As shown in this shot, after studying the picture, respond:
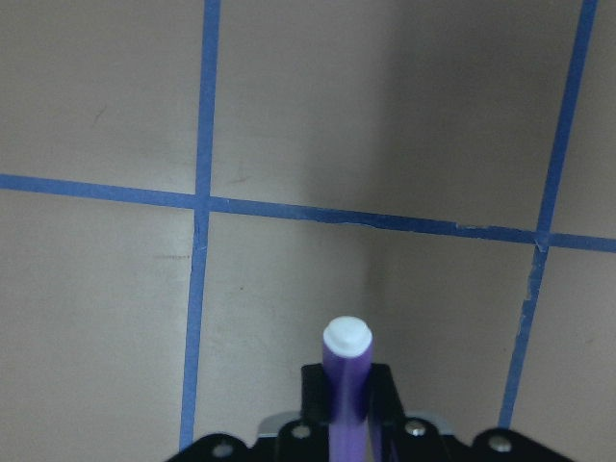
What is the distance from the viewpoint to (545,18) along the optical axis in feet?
0.917

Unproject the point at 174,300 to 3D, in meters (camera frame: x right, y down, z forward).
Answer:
(-0.100, 0.050, 0.319)

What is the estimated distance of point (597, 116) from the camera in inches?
11.64

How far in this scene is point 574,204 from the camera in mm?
310

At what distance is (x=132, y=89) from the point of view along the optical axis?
0.927 ft

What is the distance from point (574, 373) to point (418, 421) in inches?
11.43

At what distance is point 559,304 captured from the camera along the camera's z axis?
1.074 ft

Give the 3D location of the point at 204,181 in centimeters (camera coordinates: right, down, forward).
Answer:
(-7.4, -3.3, 29.8)

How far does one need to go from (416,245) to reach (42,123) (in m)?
0.257

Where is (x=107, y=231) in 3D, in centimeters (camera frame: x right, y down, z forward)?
(-14.1, 0.1, 30.3)

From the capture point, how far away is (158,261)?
311 millimetres

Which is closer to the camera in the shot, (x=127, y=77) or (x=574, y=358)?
(x=127, y=77)

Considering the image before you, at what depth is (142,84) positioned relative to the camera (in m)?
0.282

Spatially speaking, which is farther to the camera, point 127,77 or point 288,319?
point 288,319

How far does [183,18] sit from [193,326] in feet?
0.668

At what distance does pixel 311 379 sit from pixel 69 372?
0.267m

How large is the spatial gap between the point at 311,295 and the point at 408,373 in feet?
0.314

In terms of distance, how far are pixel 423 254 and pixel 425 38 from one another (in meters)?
0.141

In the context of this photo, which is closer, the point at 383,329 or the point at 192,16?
the point at 192,16

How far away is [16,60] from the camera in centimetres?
27.6

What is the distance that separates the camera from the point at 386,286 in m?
0.319
